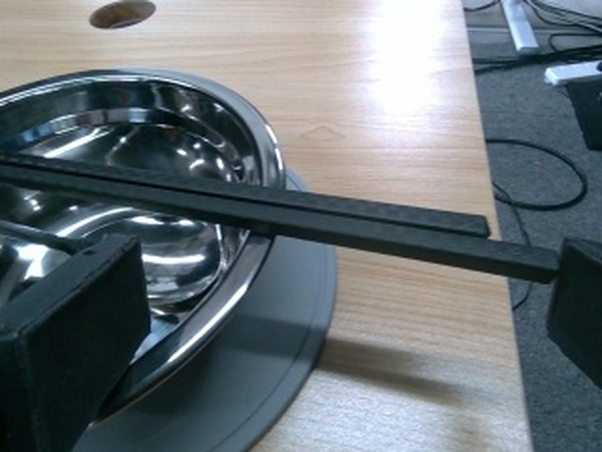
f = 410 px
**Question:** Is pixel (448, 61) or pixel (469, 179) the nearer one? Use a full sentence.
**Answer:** Pixel (448, 61) and pixel (469, 179) differ in depth, and the closer of them is pixel (469, 179).

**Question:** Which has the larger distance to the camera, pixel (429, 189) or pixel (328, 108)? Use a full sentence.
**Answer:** Of pixel (429, 189) and pixel (328, 108), the one with the larger depth is pixel (328, 108).

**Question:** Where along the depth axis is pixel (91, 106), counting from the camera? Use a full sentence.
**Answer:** Looking through the camera, pixel (91, 106) is about 16.1 cm away.

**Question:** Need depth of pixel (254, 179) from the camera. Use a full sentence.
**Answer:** The distance from the camera to pixel (254, 179) is 12.3 cm.

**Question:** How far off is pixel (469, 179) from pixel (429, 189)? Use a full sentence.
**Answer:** The actual distance between pixel (429, 189) and pixel (469, 179) is close to 1.9 cm.

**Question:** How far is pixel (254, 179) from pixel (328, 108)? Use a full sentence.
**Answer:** From pixel (254, 179) to pixel (328, 108) it is 11.1 cm.

